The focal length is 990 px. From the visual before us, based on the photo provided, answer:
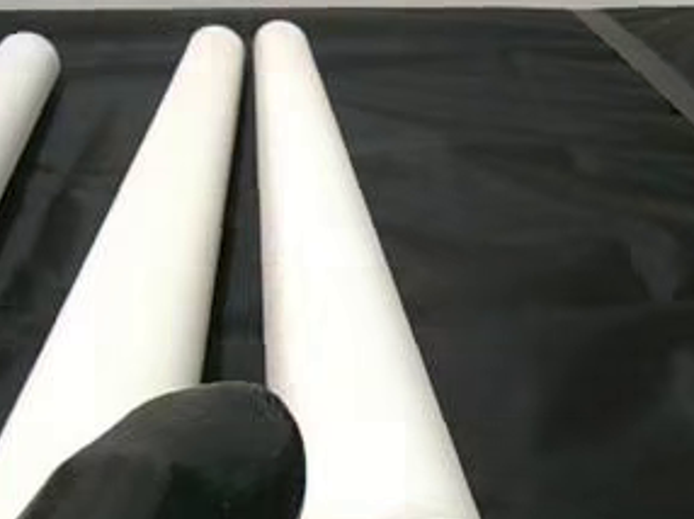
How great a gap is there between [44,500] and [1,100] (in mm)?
321

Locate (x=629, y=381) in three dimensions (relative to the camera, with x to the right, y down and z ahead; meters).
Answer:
(0.073, 0.031, 0.246)

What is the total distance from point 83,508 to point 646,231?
281mm

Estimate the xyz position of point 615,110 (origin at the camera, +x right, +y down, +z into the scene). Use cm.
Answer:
(11.8, -6.6, 42.5)

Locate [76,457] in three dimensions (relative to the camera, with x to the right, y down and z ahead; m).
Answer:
(-0.020, 0.015, 0.078)

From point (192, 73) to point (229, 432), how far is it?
1.074 feet

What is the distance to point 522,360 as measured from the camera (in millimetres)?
255

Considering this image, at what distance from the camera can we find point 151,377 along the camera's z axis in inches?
7.37

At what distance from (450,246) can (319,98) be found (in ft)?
0.298

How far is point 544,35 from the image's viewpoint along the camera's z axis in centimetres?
52.4

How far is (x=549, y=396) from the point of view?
9.44 inches

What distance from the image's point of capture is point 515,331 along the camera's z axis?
26.8 cm

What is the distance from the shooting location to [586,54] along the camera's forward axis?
1.628ft

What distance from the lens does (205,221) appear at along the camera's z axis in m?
0.274

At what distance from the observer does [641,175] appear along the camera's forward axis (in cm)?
36.5

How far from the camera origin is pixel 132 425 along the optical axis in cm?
8.5
